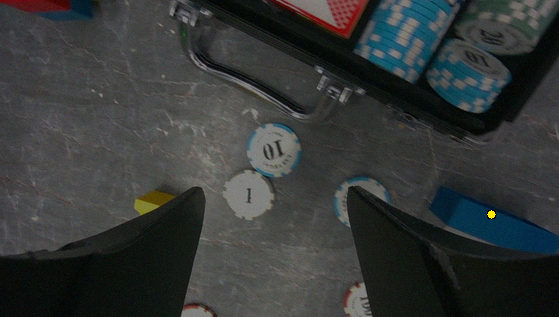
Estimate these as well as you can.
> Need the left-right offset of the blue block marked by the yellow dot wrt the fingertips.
Right by 13.0 centimeters
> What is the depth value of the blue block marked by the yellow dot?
17.0 centimeters
